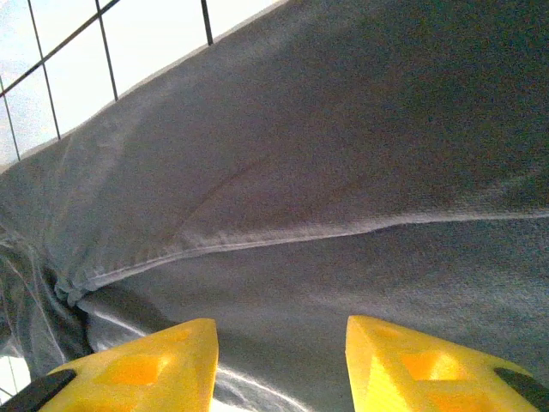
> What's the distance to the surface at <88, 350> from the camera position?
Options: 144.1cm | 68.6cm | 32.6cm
32.6cm
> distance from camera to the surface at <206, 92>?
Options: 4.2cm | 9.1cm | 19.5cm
19.5cm
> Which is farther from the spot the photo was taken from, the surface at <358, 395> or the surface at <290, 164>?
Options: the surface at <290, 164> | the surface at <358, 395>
the surface at <290, 164>
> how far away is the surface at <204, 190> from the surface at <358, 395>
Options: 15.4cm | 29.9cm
15.4cm
